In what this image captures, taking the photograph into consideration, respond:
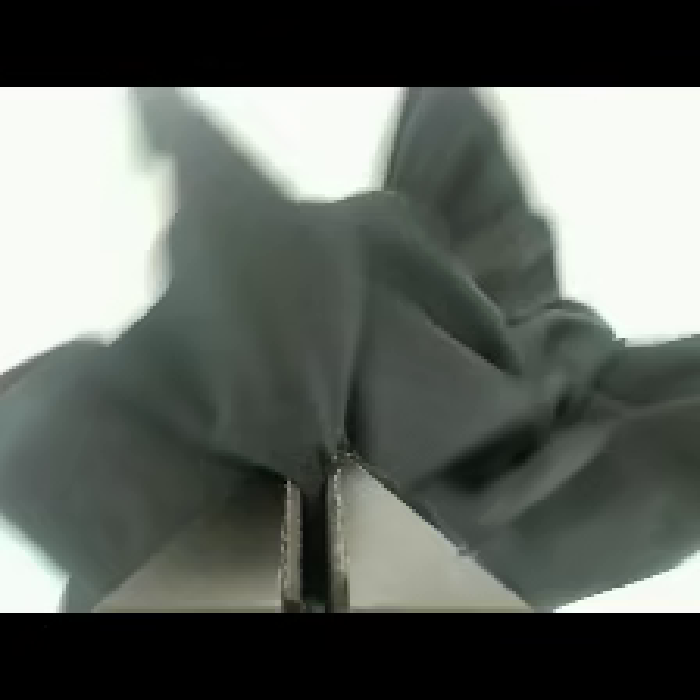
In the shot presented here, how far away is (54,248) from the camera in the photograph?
35.7 cm

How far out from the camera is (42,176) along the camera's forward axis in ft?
1.153

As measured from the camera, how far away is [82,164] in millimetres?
358

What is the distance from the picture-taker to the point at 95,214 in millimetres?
365

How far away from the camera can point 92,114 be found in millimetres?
353

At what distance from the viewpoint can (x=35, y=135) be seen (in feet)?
1.139

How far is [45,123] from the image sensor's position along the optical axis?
13.70 inches

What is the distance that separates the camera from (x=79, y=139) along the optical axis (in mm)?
356

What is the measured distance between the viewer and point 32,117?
0.345 metres
